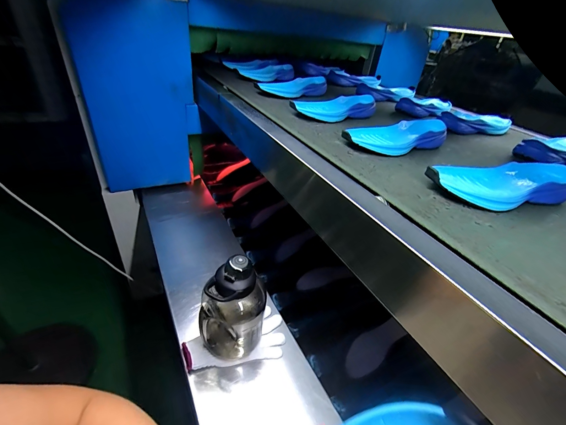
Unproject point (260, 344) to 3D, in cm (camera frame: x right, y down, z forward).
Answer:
(-4.9, 29.2, 62.2)

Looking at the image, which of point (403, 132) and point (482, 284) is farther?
point (403, 132)

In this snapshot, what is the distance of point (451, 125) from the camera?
2.320 ft

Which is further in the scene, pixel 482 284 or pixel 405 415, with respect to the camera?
pixel 482 284

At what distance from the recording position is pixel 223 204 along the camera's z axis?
1137 millimetres

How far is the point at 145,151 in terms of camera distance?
101.9 cm

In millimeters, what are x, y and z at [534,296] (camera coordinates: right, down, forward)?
(243, 81, 271)

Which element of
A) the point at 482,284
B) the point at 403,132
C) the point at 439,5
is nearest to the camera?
the point at 482,284

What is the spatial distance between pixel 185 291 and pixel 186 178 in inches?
21.71

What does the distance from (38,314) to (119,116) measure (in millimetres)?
1002

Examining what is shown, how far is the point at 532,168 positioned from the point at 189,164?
1009 millimetres

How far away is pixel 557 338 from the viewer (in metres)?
0.226

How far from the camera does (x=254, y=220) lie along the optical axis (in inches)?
39.79

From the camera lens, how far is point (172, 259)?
79.3cm

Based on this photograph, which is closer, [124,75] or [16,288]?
[124,75]

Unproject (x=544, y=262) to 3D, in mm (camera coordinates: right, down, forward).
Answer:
(293, 56, 314)

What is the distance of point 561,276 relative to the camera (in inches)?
11.73

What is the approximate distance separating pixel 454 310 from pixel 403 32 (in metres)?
1.099

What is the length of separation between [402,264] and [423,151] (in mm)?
293

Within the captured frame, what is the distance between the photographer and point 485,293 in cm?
25.9

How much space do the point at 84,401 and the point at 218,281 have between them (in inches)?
9.87

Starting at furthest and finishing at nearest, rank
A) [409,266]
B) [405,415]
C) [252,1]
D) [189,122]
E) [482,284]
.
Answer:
[189,122], [252,1], [409,266], [482,284], [405,415]

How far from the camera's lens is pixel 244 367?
58.6 centimetres
